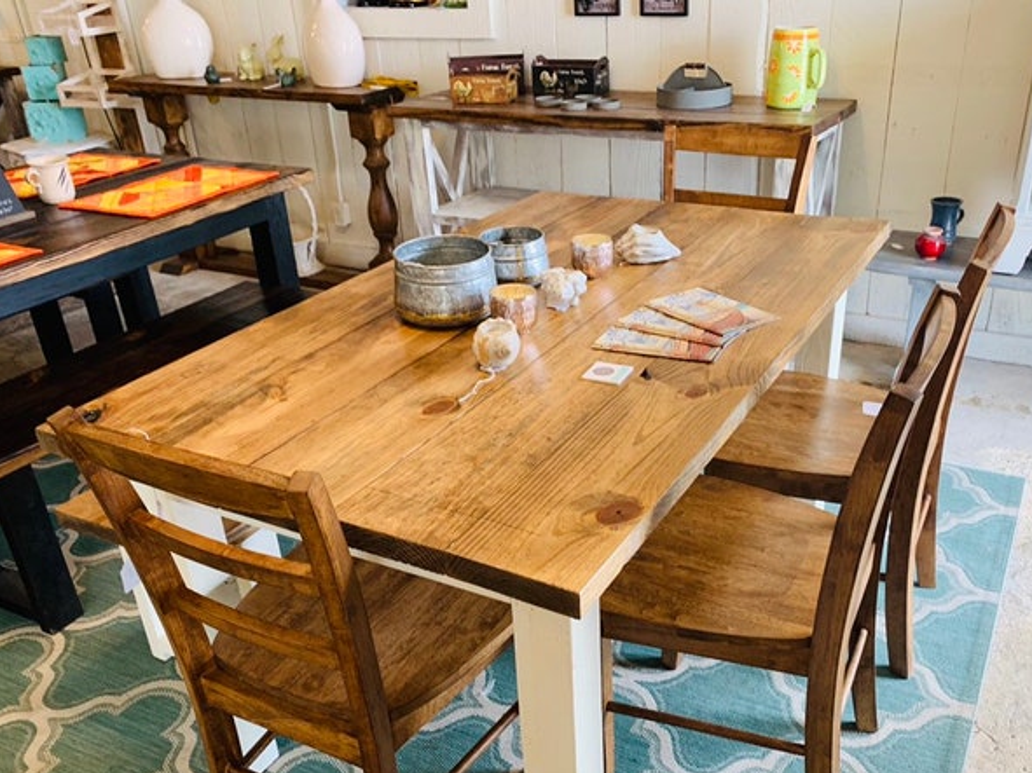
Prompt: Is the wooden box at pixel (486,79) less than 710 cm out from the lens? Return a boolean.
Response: True

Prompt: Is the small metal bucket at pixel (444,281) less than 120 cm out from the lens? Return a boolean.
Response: False

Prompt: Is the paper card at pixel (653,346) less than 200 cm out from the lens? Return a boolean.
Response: False

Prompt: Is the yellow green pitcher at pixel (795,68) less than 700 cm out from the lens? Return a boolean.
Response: True

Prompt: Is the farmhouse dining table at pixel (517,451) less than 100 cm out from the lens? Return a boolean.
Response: False

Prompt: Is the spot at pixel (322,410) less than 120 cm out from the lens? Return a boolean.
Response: False

